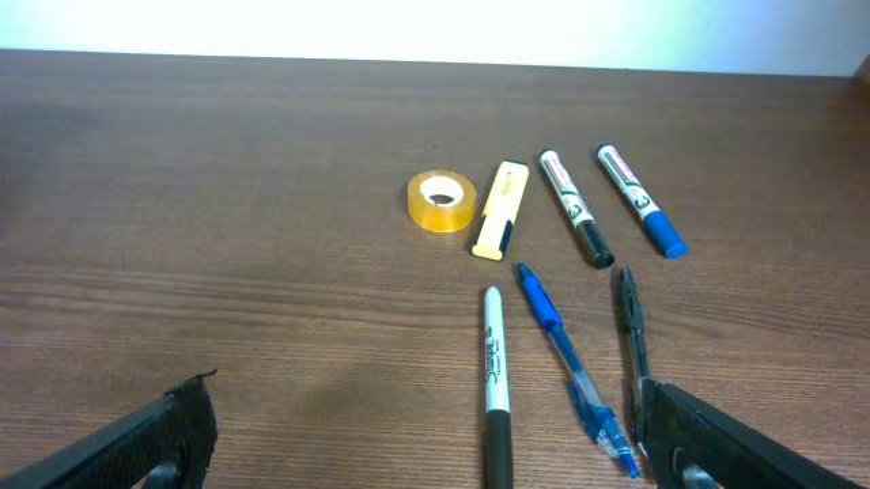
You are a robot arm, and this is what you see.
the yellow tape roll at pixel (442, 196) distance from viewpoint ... 363 mm.
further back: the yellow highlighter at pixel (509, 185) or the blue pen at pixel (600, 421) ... The yellow highlighter.
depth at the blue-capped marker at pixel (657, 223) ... 334 mm.
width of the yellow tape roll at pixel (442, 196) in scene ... 51 mm.
